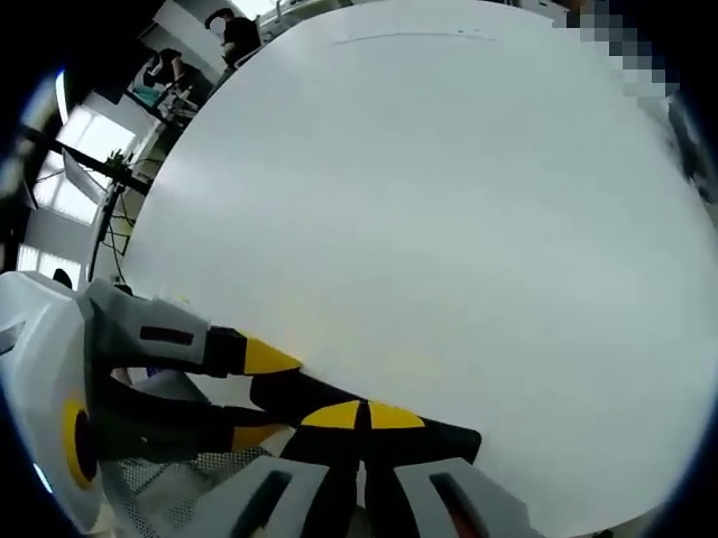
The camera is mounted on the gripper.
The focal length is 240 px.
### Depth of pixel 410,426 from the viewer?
0.079 meters

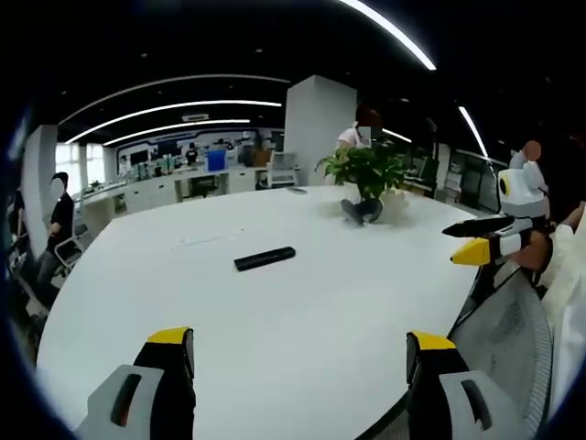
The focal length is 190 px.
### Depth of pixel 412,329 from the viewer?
0.262 meters

